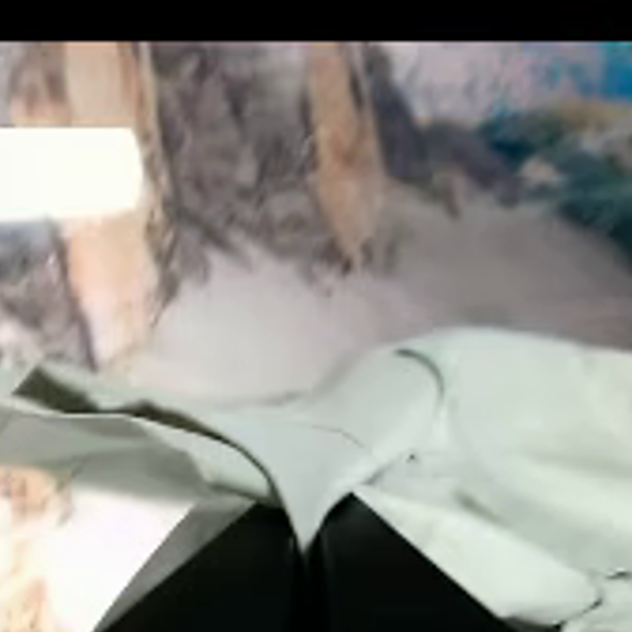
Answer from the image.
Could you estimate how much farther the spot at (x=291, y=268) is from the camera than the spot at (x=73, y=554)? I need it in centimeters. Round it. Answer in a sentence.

Depth difference is 11 cm.

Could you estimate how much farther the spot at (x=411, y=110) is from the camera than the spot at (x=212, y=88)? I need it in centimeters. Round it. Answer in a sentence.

Depth difference is 10 cm.

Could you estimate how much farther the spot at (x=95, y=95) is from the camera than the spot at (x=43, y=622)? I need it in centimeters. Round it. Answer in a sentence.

Depth difference is 7 cm.

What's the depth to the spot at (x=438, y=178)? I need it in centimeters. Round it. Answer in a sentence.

The depth is 59 cm.

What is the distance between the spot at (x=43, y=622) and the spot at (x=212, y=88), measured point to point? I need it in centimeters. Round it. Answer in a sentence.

It's about 28 cm.

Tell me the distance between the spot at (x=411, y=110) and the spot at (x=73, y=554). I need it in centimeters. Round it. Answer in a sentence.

I get 35 cm.

